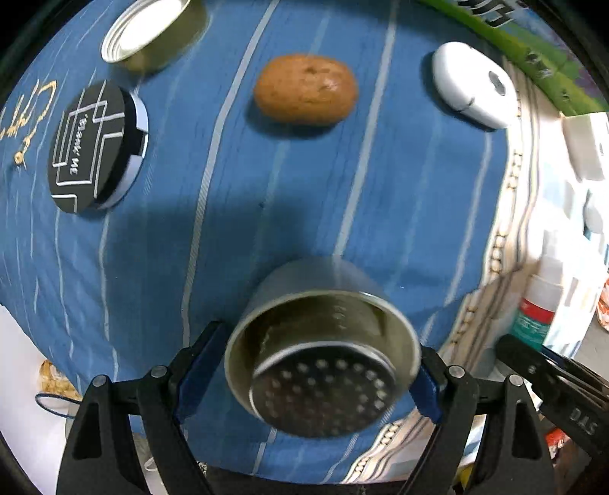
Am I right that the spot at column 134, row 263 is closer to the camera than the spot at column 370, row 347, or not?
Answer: no
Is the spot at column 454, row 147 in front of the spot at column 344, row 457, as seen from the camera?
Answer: yes
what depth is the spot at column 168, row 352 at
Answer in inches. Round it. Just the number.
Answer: 5
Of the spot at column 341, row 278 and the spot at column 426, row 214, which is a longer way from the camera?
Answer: spot at column 426, row 214
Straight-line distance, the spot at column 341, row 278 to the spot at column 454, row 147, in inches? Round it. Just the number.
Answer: 4
